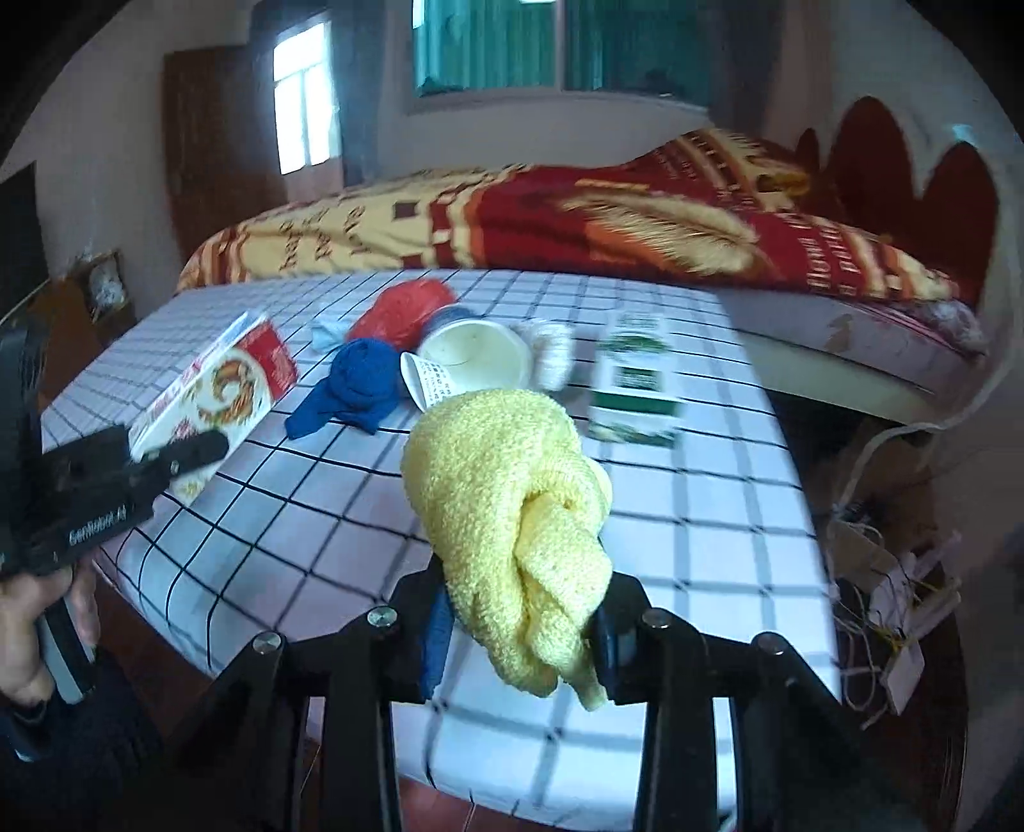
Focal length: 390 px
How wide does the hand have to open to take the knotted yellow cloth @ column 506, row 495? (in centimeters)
4.3 centimeters

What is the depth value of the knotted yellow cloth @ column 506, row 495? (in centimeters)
8.6 centimeters

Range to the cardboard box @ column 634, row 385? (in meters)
0.228 meters

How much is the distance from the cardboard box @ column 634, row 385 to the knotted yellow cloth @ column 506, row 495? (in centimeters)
16.6 centimeters

